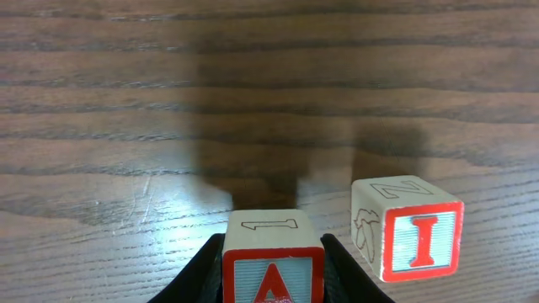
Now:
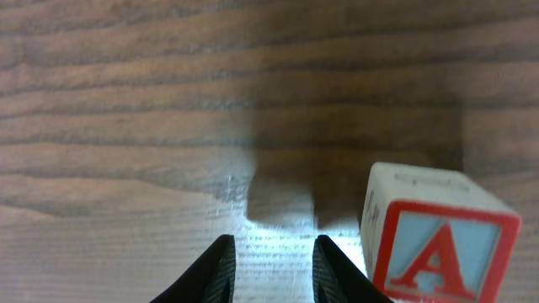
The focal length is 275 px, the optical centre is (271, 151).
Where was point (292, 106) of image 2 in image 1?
[156, 139]
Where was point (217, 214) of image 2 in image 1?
[84, 238]
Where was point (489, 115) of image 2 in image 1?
[306, 152]
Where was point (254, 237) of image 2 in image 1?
[123, 257]
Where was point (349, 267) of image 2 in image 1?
on the gripper
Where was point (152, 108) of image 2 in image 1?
[8, 136]
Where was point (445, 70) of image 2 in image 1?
[274, 118]
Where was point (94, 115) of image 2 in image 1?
out of view
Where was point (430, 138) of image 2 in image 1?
[267, 168]
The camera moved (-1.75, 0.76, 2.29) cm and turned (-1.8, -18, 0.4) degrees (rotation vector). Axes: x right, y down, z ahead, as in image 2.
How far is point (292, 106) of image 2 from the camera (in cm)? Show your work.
Match in image 1: (156, 139)
Lens distortion: small
With the camera's turn undone = (156, 139) rotated by (1.8, 18, -0.4) degrees = (248, 132)
Disparity in x = 248 - 292 = -44 px
Pixels from centre = 248 - 271 = -23 px
Depth = (focal length · move right - pixels from centre · move ahead) / disparity = (275 · (-1.75) - (-23) · 2.29) / (-44) = (-481.25 - (-52.67)) / (-44) = -428.58 / (-44) = 9.7 cm
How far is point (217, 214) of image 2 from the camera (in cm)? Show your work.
Match in image 1: (84, 238)
Lens distortion: small
With the camera's turn undone = (84, 238) rotated by (1.8, 18, -0.4) degrees = (192, 218)
Disparity in x = 192 - 217 = -25 px
Pixels from centre = 192 - 271 = -79 px
Depth = (focal length · move right - pixels from centre · move ahead) / disparity = (275 · (-1.75) - (-79) · 2.29) / (-25) = (-481.25 - (-180.91)) / (-25) = -300.34 / (-25) = 12.0 cm
